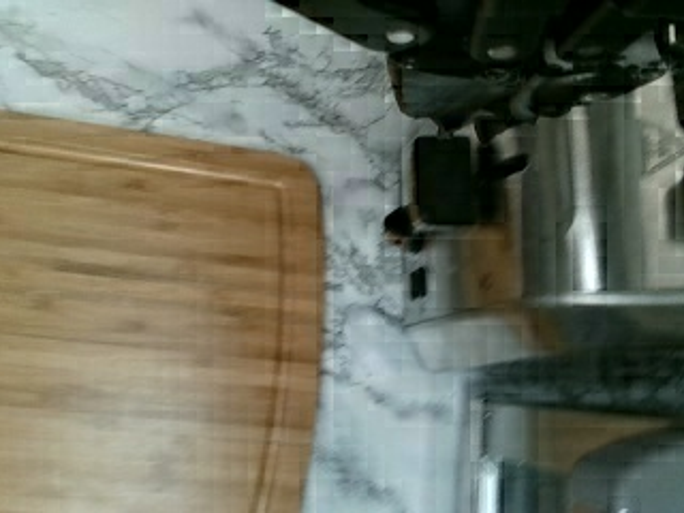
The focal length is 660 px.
**Question:** Checking: how far is point <95, 300> from my camera right now?
**Answer:** Approx. 36.8cm

**Question:** Which has the larger depth value, point <554, 259> or point <174, 283>?
**Answer:** Point <174, 283>

**Question:** What distance separates point <325, 69> from the camera?
**Answer:** Approx. 43.7cm

**Question:** how far away is point <319, 189> from the camera in this shot
**Answer:** Approx. 42.1cm

